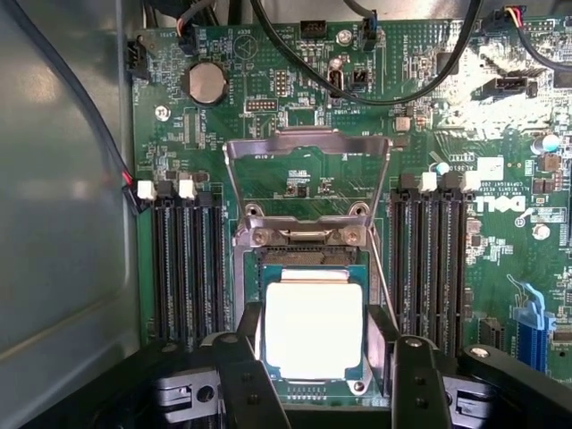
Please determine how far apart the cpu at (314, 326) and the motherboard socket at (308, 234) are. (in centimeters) around 5.2 cm
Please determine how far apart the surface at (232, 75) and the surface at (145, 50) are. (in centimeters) around 4.8 cm
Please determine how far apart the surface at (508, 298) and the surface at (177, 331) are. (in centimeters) around 17.8 cm
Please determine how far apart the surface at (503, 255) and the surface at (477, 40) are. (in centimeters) around 11.1 cm
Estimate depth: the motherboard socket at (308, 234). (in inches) around 7.0 in
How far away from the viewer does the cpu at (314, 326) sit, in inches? around 5.5 in
